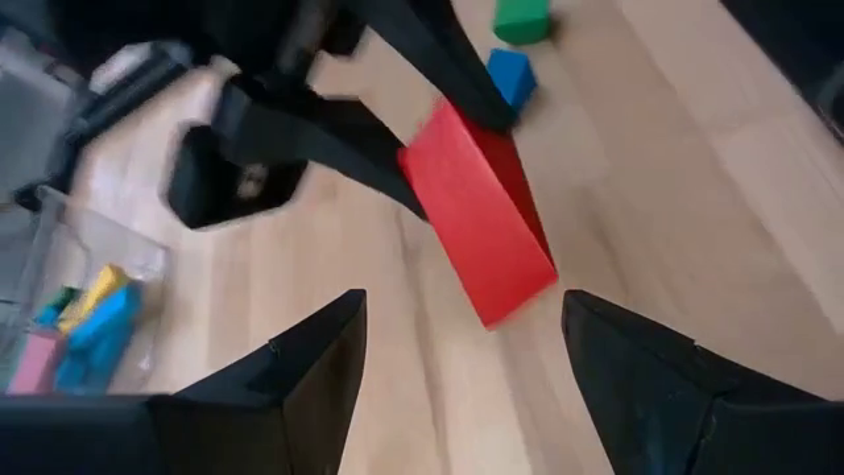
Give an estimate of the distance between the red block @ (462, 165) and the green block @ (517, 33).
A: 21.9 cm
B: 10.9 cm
A
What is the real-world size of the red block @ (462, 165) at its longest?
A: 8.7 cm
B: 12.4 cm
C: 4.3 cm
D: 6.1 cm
D
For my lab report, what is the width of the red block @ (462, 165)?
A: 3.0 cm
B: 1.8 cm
A
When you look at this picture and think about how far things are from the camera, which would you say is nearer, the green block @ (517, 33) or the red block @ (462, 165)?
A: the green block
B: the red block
B
